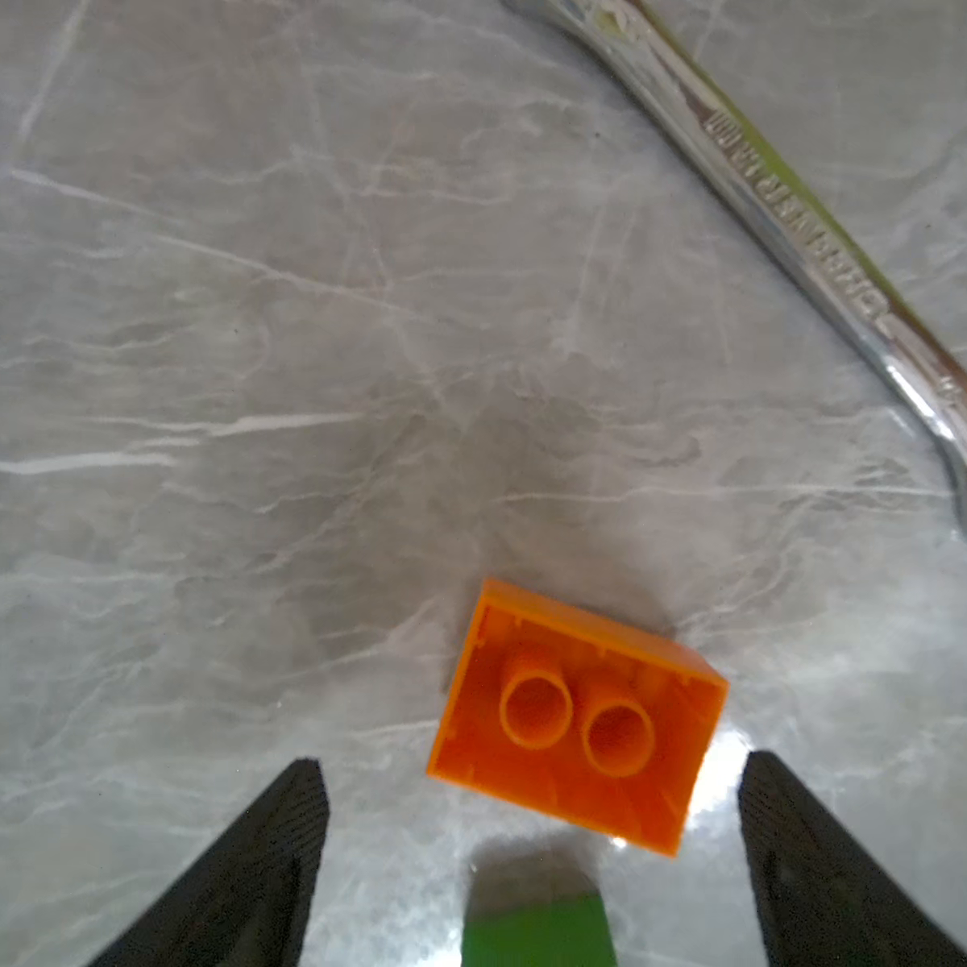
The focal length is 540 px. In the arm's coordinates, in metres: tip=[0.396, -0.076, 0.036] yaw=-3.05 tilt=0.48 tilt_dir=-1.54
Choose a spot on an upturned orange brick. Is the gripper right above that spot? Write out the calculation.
Upturned orange brick: pixel (575, 720)
Going straight down, the gripper lands at: (523, 777)
Offset right in the image ≈ 0.010 m
Offset up in the image ≈ 0.007 m
Image right, in the arm's axes = (cos(yaw), sin(yaw)) = (cos(-3.05), sin(-3.05)) = (-0.996, -0.091)
Image up, in the arm's axes = (-sin(yaw), cos(yaw)) = (0.091, -0.996)
Move = offset right × image right + offset up × image up = 0.010 × (-0.996, -0.091) + 0.007 × (0.091, -0.996) = (-0.009, -0.008) m
New position = tip + move = (0.396, -0.076) + (-0.009, -0.008) = (0.387, -0.084) m
Length of the move = √((-0.009)² + (-0.008)²) = 0.012 m
Lined up (within 0.02 m)? 0.012 < 0.02, so yes
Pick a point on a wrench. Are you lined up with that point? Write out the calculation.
Wrench: pixel (830, 276)
Going straight down, the gripper lands at: (523, 777)
Offset right in the image ≈ 0.067 m
Offset up in the image ≈ 0.093 m
Image right, in the arm's axes = (cos(yaw), sin(yaw)) = (cos(-3.05), sin(-3.05)) = (-0.996, -0.091)
Image up, in the arm's axes = (-sin(yaw), cos(yaw)) = (0.091, -0.996)
Move = offset right × image right + offset up × image up = 0.067 × (-0.996, -0.091) + 0.093 × (0.091, -0.996) = (-0.058, -0.099) m
New position = tip + move = (0.396, -0.076) + (-0.058, -0.099) = (0.338, -0.175) m
Length of the move = √((-0.058)² + (-0.099)²) = 0.115 m
Lined up (within 0.02 m)? 0.115 ≥ 0.02, so no
